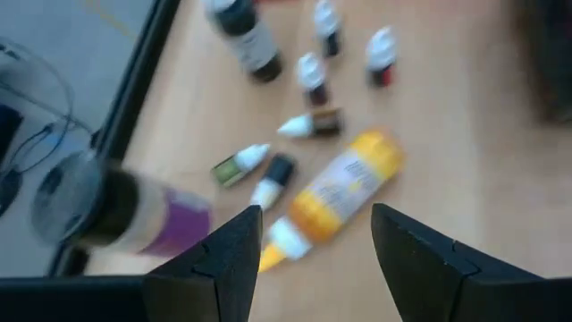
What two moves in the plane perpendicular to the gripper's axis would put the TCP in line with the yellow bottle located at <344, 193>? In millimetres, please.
23 to the right / 21 down
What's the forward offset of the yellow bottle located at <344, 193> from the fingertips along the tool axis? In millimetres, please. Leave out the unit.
61
